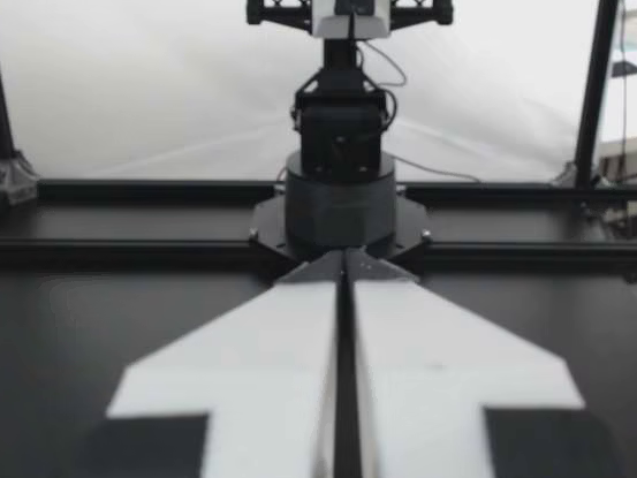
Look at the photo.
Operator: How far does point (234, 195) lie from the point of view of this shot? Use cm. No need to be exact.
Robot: roughly 95 centimeters
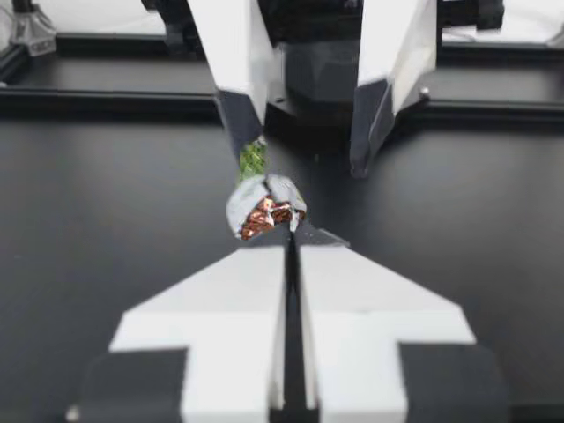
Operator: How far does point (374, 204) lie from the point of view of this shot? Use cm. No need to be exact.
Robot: roughly 50 centimeters
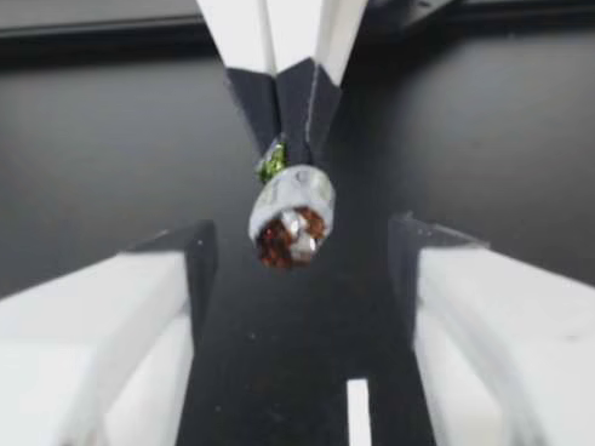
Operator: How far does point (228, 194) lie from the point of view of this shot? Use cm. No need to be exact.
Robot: roughly 48 centimeters
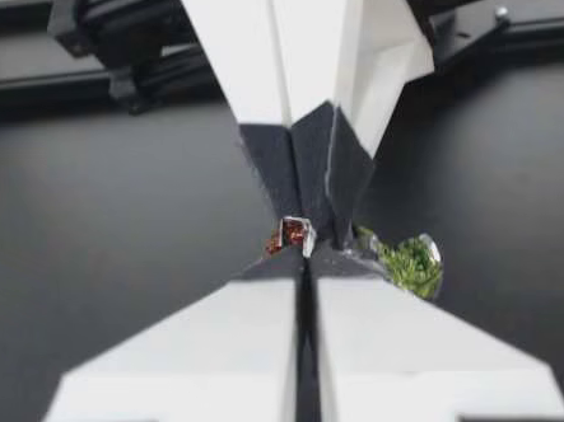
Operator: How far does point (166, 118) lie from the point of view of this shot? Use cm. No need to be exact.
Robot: roughly 61 centimeters
